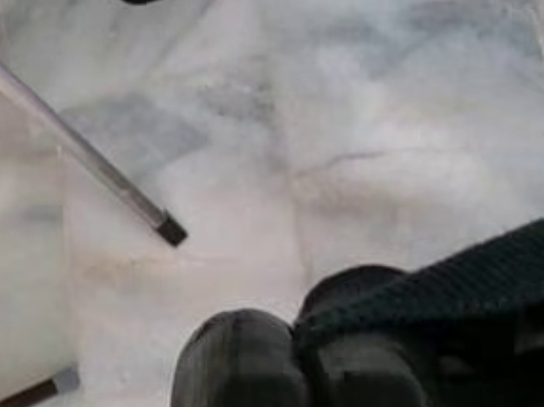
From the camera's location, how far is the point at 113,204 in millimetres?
859

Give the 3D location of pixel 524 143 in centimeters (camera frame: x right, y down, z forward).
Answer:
(25.1, -5.8, 78.4)

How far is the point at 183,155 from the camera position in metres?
0.86

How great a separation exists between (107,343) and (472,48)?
49.5 cm

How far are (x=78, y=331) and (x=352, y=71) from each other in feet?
1.35

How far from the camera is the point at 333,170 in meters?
0.82

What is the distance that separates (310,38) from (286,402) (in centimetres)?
82.5

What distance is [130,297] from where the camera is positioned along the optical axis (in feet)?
2.71

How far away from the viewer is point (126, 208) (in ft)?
2.80

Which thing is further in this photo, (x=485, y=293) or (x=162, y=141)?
(x=162, y=141)

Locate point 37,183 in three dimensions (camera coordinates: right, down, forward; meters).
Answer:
(-0.274, -0.022, 0.890)

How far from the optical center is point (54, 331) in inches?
32.85

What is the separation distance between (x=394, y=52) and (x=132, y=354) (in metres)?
0.43

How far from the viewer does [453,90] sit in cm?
81.3

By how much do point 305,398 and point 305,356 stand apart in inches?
0.42

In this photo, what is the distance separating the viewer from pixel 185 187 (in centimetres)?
84.8

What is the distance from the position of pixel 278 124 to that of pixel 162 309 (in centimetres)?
23.5

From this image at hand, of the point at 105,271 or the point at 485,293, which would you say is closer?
the point at 485,293

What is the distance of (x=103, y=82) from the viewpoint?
2.992 ft

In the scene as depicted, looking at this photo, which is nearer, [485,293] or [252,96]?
[485,293]

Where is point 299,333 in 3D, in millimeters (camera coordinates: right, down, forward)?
(3, 14, 83)
